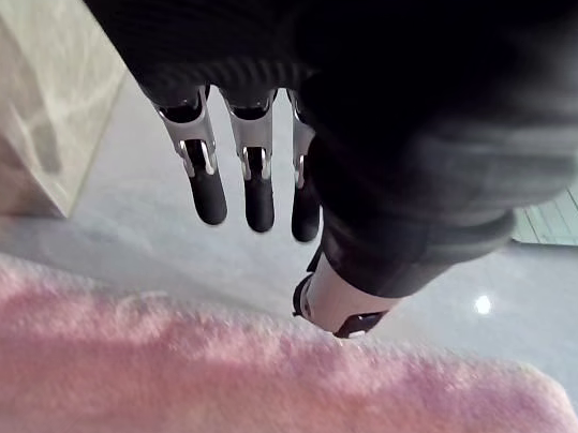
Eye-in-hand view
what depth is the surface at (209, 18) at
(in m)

Roughly 0.067 m from the viewpoint.

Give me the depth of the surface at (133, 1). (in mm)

Depth: 63 mm.

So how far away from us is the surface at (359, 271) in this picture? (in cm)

Estimated at 8.3 cm.

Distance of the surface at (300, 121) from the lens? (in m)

Around 0.102 m.

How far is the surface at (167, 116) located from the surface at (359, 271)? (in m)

It comes to 0.076 m.

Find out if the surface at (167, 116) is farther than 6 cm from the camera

Yes

